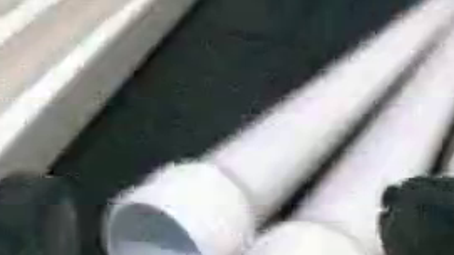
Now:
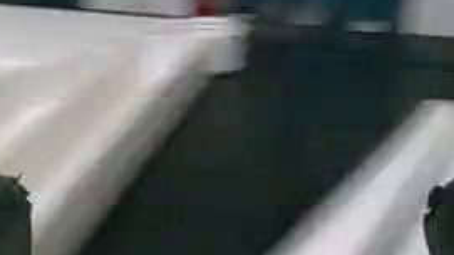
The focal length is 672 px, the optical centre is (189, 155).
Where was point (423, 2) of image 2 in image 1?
out of view
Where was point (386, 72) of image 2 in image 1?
out of view
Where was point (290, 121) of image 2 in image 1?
out of view
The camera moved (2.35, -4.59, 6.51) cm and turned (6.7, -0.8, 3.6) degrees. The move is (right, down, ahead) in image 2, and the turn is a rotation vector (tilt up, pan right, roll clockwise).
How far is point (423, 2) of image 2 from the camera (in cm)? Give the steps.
Match in image 1: out of view, so can't triangulate
Depth: about 72.5 cm
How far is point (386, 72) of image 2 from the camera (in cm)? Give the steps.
Match in image 1: out of view, so can't triangulate
Depth: about 59.7 cm
